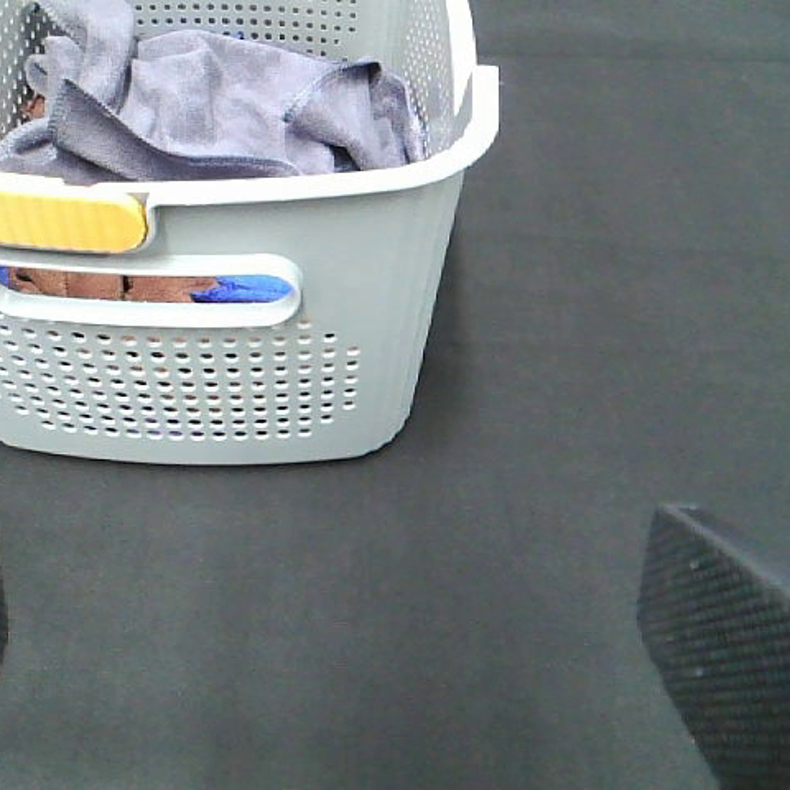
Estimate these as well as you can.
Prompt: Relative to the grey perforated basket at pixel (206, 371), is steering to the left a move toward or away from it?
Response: toward

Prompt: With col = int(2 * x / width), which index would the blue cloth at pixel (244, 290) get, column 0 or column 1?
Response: column 0

